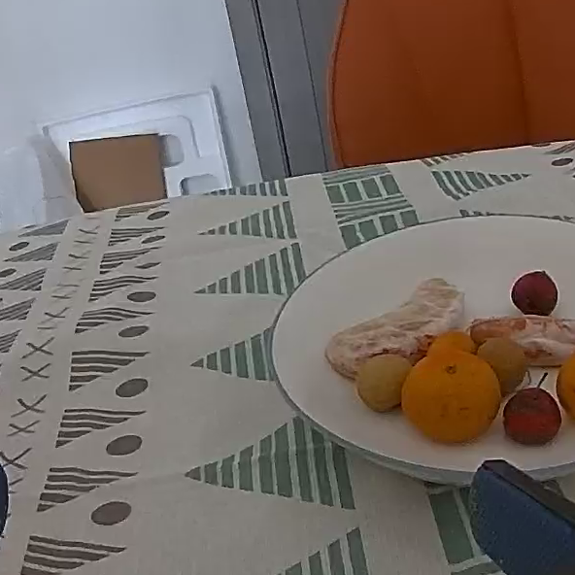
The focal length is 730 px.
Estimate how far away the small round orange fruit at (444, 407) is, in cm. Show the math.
True span ≈ 3.9 cm
Edge pixels: (428, 437), (474, 356)
Apparent span = √((474 - 428)² + (437 - 356)²) = 93 px
Depth = focal length × true span / apparent span = 730 × 3.9 / 93 = 30.6 cm
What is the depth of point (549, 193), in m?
0.487
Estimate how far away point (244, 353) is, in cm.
39.8
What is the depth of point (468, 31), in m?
0.764
